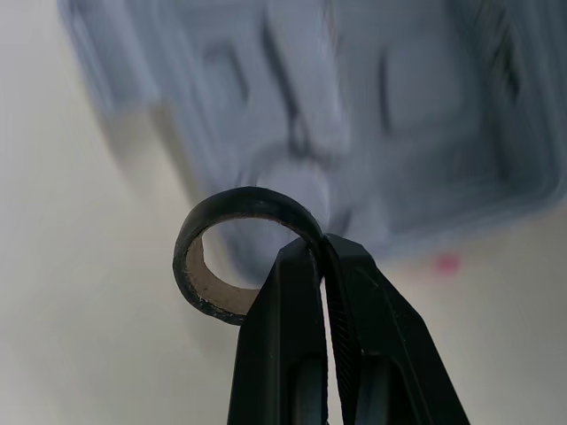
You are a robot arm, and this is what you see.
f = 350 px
How far are the tape roll seen at (244, 200) and pixel (339, 111) from each other (centimetres)? Use a full sentence.
distance from the tape roll seen at (244, 200) to pixel (339, 111) is roughly 5.6 cm
How far are pixel (175, 150) and pixel (300, 228) from each other (centimetres)? Use a full sentence.
distance from pixel (175, 150) to pixel (300, 228) is roughly 7.1 cm
How far are pixel (470, 192) and pixel (211, 34) from each other (centimetres)? Use a full sentence.
distance from pixel (470, 192) to pixel (211, 34) is roughly 10.7 cm
How far are pixel (122, 73) and pixel (356, 13) from each other (centimetres)? Use a full sentence.
distance from pixel (122, 73) to pixel (356, 13) is roughly 8.5 cm
Estimate how far from the lens the tape roll seen at (244, 200) is. Give it in centimetres. Use a full sentence.
Along the camera's viewing axis, the tape roll seen at (244, 200) is 8.5 cm out.
Which is nearer to the camera, would you say: pixel (339, 111) or pixel (300, 228)? Use a full sentence.
Of pixel (339, 111) and pixel (300, 228), nearest the camera position is pixel (300, 228).
Pixel (470, 192) is how far from the camera (centimetres)? Use a full sentence.
The distance between the lens and pixel (470, 192) is 12.2 cm.
